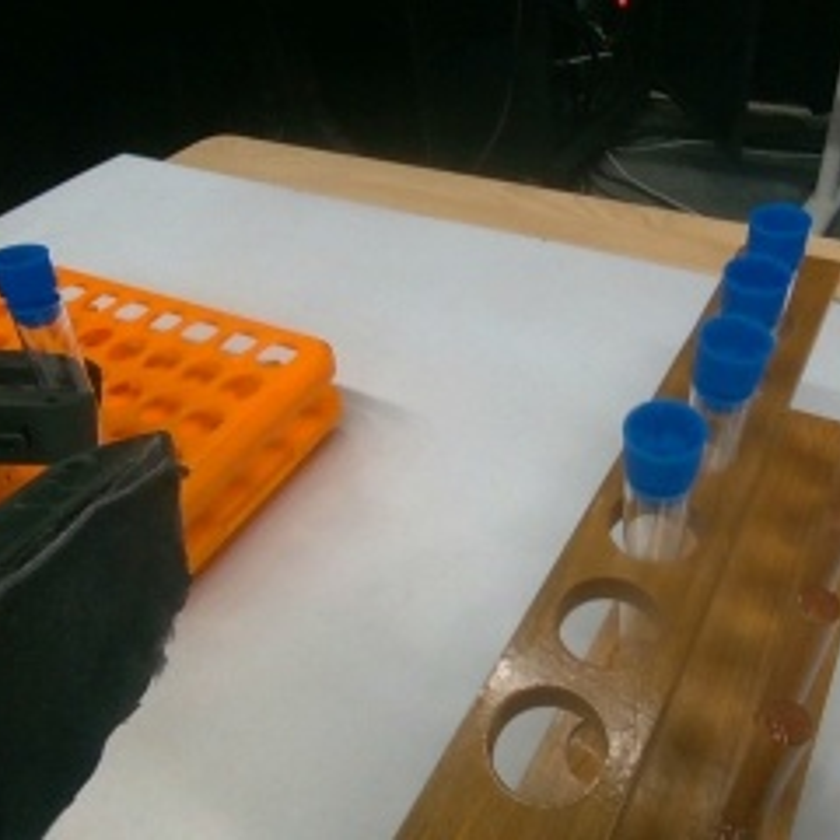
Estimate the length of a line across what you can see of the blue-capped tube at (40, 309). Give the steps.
Real size ≈ 4.5 cm
Opposite edges: (12, 247), (77, 391)
Apparent size = √((77 - 12)² + (391 - 247)²) = 158 px
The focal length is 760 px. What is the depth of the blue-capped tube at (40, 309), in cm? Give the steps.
Distance = focal length · real size / apparent size = 760 · 4.5 / 158 = 21.6 cm
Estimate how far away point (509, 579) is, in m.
0.278
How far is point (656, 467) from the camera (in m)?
0.145
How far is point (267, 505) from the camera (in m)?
0.319
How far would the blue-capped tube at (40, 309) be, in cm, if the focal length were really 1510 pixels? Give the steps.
Distance = focal length · real size / apparent size = 1510 · 4.5 / 158 = 43.0 cm
